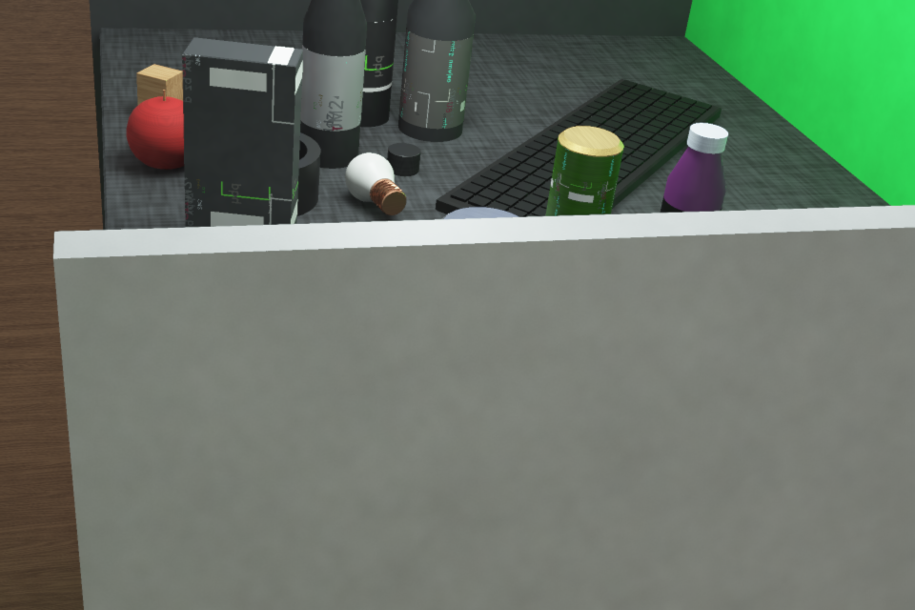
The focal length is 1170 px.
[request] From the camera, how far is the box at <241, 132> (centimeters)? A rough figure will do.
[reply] Maybe 93 cm.
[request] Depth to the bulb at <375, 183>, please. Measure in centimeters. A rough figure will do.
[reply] Roughly 106 cm from the viewpoint.
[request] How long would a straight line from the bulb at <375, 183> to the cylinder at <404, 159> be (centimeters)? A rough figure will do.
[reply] Straight line: 9 cm.
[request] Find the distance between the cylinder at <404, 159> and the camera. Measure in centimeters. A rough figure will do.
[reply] It's roughly 114 cm from the lens.
